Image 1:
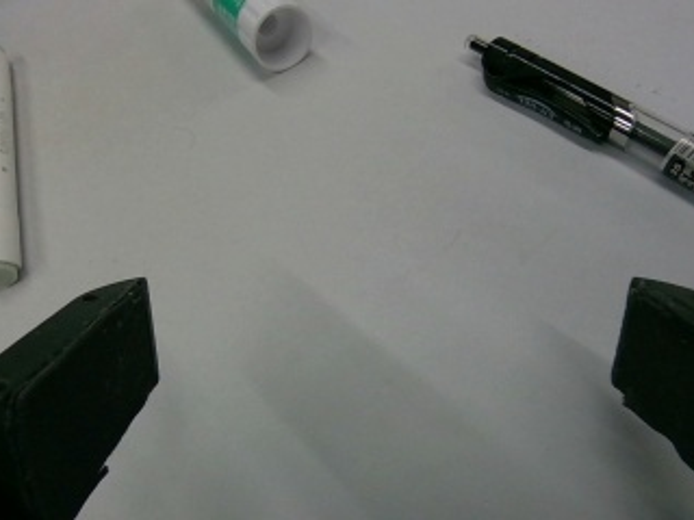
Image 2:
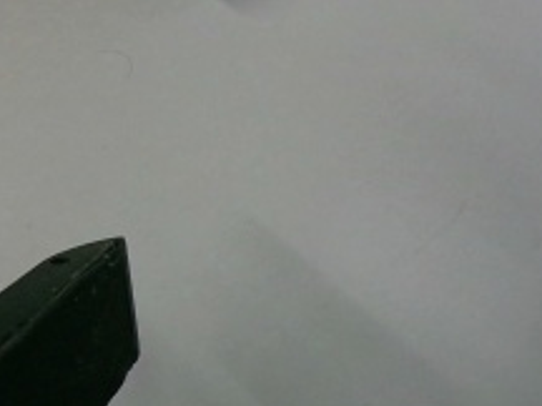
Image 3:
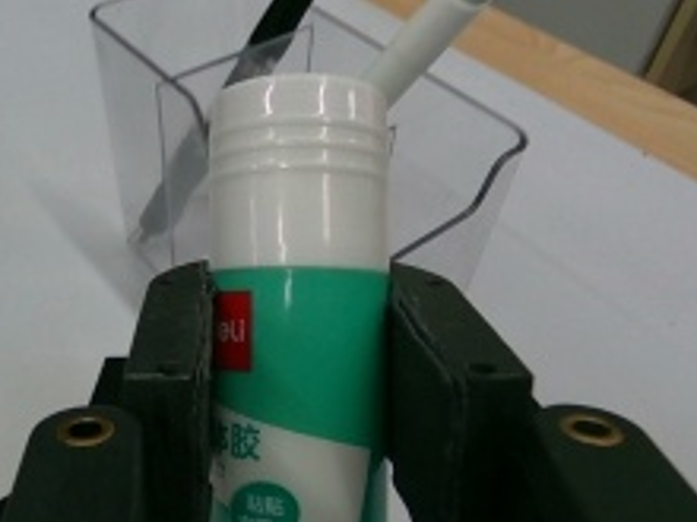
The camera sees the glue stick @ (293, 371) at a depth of 7.6 cm.
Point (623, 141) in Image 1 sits 13.6 cm from the camera.
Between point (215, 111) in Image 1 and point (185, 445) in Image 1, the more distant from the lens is point (215, 111) in Image 1.
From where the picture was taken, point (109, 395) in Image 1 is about 7.1 cm away.
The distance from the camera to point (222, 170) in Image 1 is 16.4 cm.
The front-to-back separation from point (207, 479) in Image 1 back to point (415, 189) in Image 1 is 3.5 cm.
